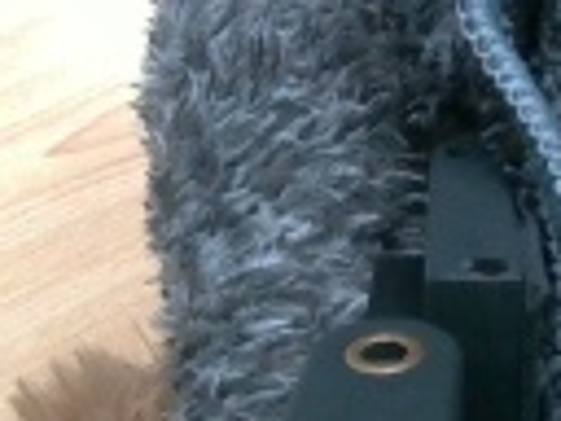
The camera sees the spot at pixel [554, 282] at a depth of 92 mm.
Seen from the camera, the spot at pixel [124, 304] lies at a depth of 219 mm.
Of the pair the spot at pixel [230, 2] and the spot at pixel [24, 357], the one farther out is the spot at pixel [24, 357].
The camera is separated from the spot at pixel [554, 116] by 96 mm.
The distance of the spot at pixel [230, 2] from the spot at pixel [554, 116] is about 67 mm.
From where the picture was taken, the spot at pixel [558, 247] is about 92 mm away.
